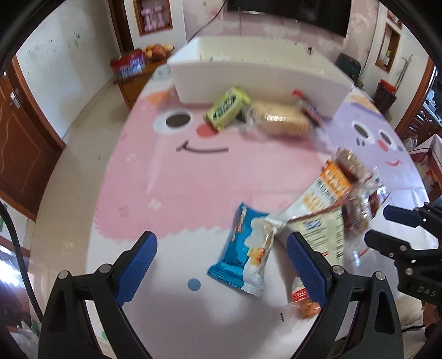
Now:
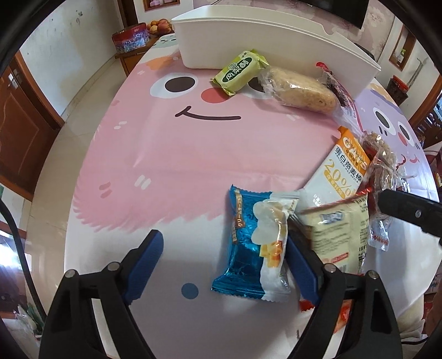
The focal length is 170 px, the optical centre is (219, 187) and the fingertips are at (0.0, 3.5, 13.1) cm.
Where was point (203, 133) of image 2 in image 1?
[199, 164]
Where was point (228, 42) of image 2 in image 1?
[216, 81]
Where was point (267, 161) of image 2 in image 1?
[250, 184]
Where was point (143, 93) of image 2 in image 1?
[147, 128]
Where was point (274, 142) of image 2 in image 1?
[256, 167]
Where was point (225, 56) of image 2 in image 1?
[214, 92]
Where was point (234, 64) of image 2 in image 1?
[222, 102]
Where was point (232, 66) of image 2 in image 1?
[220, 104]
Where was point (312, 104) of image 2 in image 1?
[288, 132]
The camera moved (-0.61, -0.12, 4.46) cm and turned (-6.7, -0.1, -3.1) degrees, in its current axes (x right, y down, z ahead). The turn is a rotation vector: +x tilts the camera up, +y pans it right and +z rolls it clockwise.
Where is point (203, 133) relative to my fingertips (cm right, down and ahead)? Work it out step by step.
Same point in image 1: (199, 164)
Lens distortion: too large to triangulate
Depth by eye: about 15.7 cm
Right of the camera: about -1.6 cm
Down from the camera: about -5.1 cm
Offset = (right, down, depth) - fingertips = (-1.6, -5.1, 15.7) - (0.0, 3.5, 13.1) = (-1.6, -8.6, 2.6) cm
Is that point where the fingertips would close? no
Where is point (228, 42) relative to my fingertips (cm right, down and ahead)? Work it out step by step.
Same point in image 1: (216, 81)
Lens distortion: too large to triangulate
Depth by eye: about 15.7 cm
Right of the camera: about 1.1 cm
Down from the camera: about -18.4 cm
Offset = (right, down, depth) - fingertips = (1.1, -18.4, 15.7) - (0.0, 3.5, 13.1) = (1.1, -21.9, 2.6) cm
Is that point where the fingertips would close? no
